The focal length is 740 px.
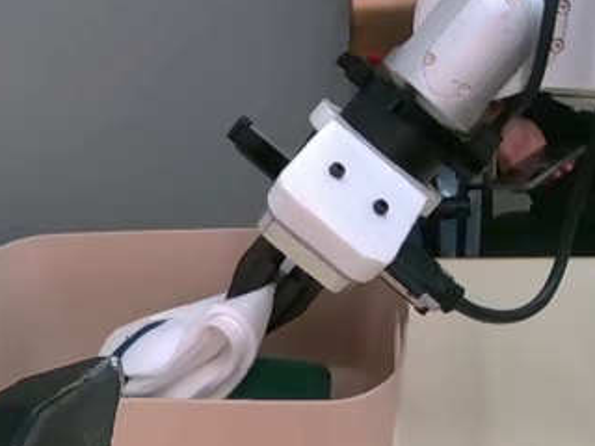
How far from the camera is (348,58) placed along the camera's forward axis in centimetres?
30.2

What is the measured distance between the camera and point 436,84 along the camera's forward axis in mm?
283

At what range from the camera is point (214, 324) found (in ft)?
1.023

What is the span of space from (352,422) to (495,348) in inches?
8.54

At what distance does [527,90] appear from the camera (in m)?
0.295

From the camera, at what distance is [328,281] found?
27.1 centimetres

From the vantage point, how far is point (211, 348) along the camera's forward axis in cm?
31.7

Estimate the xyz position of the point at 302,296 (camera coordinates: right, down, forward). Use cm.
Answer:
(0.2, 3.3, 33.3)

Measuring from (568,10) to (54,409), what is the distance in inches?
10.50

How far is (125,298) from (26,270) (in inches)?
2.33

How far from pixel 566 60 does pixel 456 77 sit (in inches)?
1.80

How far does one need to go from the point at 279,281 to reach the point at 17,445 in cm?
26.2

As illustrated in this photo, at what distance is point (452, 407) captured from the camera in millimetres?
411

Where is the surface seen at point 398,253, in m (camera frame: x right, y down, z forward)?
(0.036, 0.011, 0.267)

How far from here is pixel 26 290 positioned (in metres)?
0.441

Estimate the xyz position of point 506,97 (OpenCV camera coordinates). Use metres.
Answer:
(0.082, -0.049, 0.296)

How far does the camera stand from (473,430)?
0.392 m

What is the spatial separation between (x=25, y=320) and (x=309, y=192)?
25.8 centimetres
